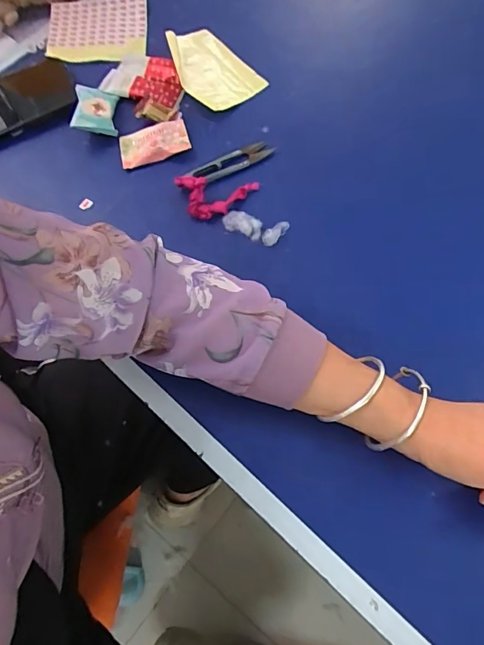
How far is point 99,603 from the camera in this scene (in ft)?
1.87

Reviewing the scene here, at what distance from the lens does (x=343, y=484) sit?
35.0 centimetres

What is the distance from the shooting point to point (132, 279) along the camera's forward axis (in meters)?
0.32

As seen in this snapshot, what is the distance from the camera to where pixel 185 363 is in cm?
34.7

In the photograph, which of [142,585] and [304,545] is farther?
[142,585]

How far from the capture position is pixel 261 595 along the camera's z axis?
797 mm

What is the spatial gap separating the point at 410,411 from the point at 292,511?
0.403 ft

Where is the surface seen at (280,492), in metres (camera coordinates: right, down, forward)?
(0.031, 0.137, 0.353)

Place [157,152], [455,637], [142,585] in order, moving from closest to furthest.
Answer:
[455,637] → [157,152] → [142,585]

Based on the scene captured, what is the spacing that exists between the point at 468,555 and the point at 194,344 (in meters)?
0.26

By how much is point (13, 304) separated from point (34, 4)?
506 millimetres

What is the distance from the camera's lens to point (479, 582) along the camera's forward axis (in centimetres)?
32.5

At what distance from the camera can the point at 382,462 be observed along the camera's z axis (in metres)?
0.35

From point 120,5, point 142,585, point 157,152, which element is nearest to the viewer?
point 157,152

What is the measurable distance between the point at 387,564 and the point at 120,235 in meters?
0.32

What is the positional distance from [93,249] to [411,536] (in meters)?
0.32

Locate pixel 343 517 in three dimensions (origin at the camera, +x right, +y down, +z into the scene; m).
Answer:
(0.080, 0.154, 0.345)

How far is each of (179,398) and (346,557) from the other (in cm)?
18.3

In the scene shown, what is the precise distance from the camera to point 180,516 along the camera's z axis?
794mm

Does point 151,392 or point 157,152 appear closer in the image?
point 151,392

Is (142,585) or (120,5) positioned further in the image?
(142,585)

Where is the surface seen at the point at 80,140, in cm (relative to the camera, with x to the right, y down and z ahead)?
(-17.3, -19.4, 46.8)

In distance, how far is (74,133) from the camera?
0.46 meters
